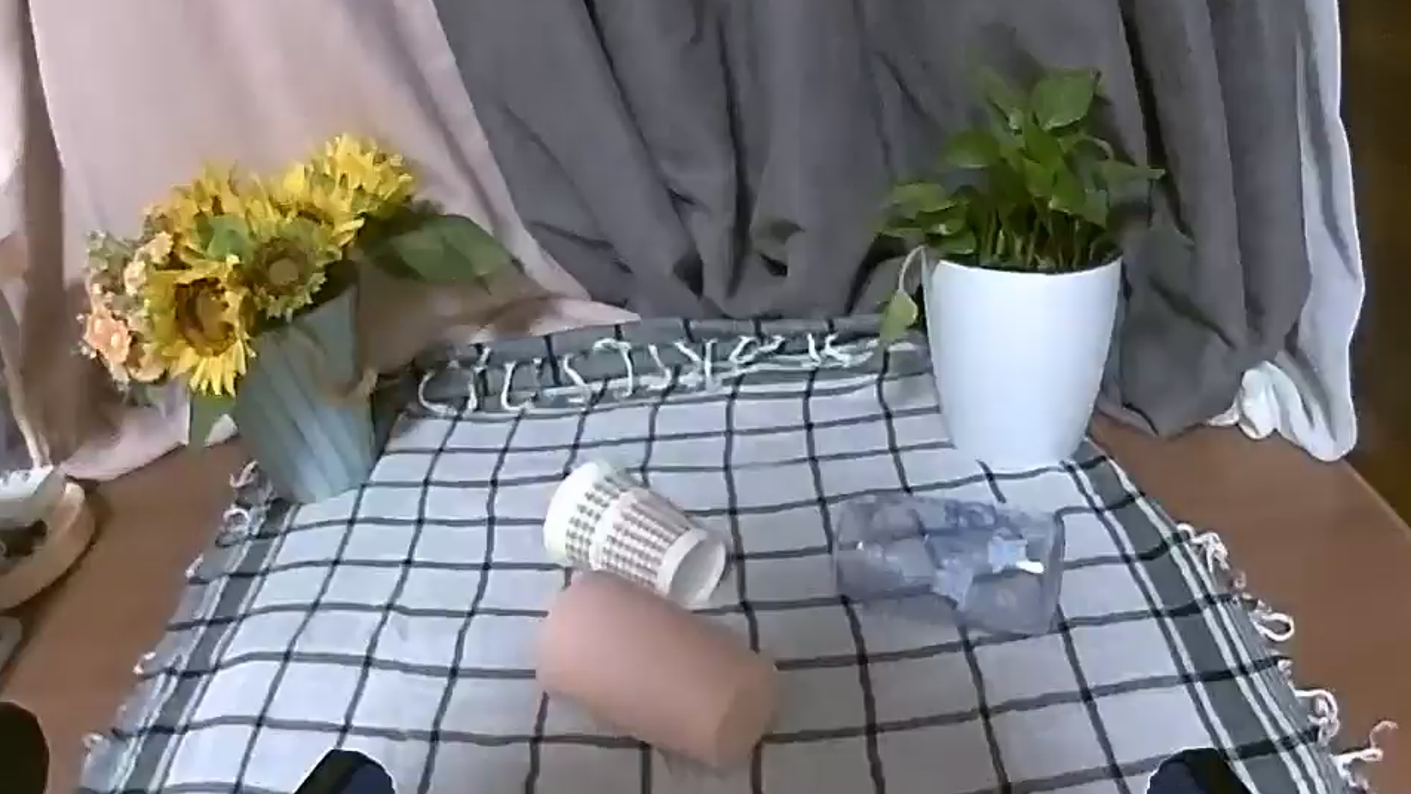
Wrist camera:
**Question:** What should the robot do to move the white pot at pixel [1017, 368] to where the white cup at pixel [631, 532] is? Give the distances along the camera's left/right, up/down and forward/back.
**Answer:** left 24.3 cm, down 10.4 cm, back 6.5 cm

**Question:** With the pink cup at pixel [656, 673] as the fixed target, is the green leafy plant moved down or up in the image?
**Answer:** down

**Question:** can you tell me if the pale blue-green ribbed vase is down or up from the pink cup at pixel [656, 673] in the picture?
**Answer:** up

**Question:** In the picture, would the pink cup at pixel [656, 673] be moved right or left to get to the green leafy plant?
**Answer:** right

**Question:** Locate the white pot at pixel [1017, 368] first; is the pale blue-green ribbed vase on its left or right side in the image?
**Answer:** left

